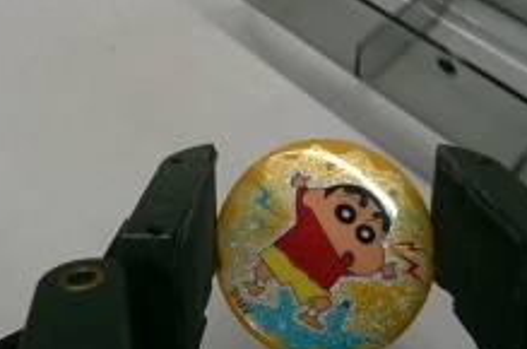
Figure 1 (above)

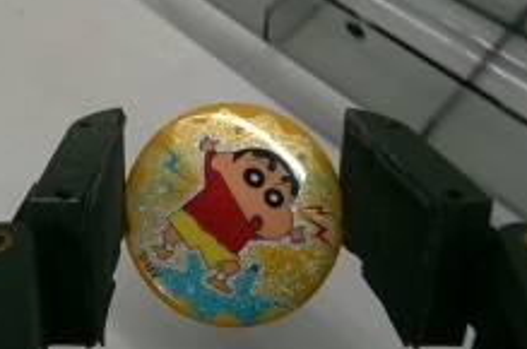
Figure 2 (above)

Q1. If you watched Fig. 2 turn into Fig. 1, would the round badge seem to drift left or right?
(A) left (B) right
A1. (B) right

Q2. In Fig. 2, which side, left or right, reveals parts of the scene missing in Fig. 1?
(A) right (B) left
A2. (A) right

